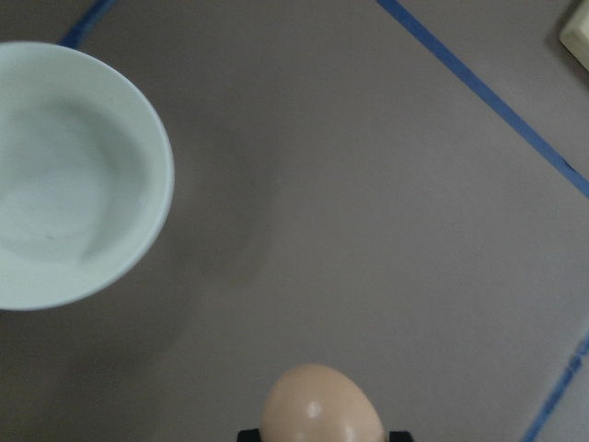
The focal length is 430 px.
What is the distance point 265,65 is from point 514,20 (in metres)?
0.18

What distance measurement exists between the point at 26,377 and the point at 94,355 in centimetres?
3.6

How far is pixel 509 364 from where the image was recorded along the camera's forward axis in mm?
303

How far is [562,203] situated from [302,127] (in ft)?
0.66

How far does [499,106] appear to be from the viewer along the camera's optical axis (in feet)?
0.97

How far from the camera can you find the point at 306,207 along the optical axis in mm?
267

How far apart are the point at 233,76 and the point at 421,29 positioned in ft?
0.43

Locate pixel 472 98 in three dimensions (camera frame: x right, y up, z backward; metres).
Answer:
(0.121, 0.086, -0.292)

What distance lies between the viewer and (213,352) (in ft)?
0.84

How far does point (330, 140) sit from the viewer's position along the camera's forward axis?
10.62 inches

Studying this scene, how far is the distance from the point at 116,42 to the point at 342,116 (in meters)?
0.14

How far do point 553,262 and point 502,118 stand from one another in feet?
0.36

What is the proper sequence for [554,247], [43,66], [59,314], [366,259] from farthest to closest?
[554,247], [366,259], [59,314], [43,66]

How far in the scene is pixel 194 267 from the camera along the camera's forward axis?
252 millimetres

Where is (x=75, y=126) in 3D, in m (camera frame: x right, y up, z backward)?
(-0.117, 0.052, -0.229)

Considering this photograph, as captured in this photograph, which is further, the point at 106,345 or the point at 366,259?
the point at 366,259

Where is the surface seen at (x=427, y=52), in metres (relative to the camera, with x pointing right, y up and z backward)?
(0.088, 0.114, -0.284)

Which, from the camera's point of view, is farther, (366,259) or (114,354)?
(366,259)

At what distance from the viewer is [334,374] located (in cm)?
16.5

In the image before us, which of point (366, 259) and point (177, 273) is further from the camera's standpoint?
point (366, 259)

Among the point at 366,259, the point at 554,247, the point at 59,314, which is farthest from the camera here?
the point at 554,247

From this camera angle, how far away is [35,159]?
22.7 cm

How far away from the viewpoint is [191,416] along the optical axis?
0.25 meters
